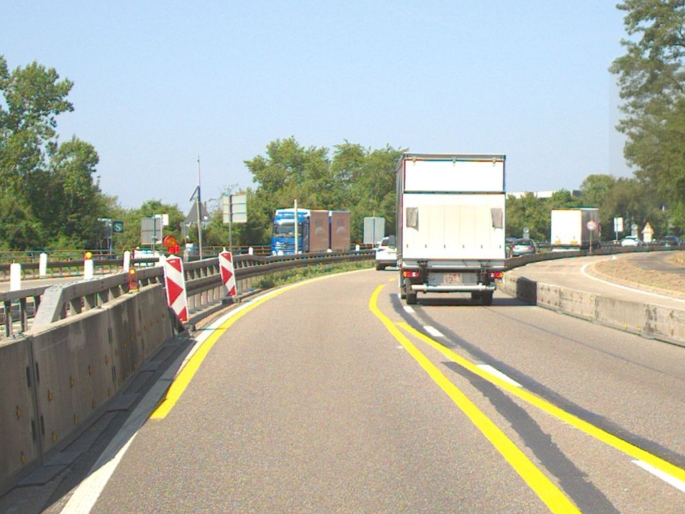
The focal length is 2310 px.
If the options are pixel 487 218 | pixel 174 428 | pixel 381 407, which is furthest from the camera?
pixel 487 218

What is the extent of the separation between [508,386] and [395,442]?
6883mm

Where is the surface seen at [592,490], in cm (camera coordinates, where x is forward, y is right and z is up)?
(1409, 153, -142)

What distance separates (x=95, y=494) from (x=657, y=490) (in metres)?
3.42

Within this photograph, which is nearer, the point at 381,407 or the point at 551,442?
the point at 551,442

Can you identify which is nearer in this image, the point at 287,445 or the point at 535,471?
the point at 535,471

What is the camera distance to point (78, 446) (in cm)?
1558

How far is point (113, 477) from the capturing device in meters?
14.8

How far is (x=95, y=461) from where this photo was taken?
15.7m

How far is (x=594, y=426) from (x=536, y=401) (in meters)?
2.61

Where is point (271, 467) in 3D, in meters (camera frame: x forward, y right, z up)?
(15.50, -0.48, -1.40)

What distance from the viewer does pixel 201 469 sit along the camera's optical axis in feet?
50.4

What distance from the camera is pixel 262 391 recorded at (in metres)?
23.3

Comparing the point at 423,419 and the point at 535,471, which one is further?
the point at 423,419

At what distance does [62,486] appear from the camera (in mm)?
14229

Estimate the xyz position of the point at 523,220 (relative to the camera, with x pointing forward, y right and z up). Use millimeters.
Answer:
(50442, 3942, 787)

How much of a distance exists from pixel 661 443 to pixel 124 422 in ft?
15.4

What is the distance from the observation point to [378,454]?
1648cm

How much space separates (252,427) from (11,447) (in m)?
5.51

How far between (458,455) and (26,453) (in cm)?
377

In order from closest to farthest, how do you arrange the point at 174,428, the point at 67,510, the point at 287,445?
the point at 67,510 → the point at 287,445 → the point at 174,428

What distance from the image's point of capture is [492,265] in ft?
165

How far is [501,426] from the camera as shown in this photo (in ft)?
63.3
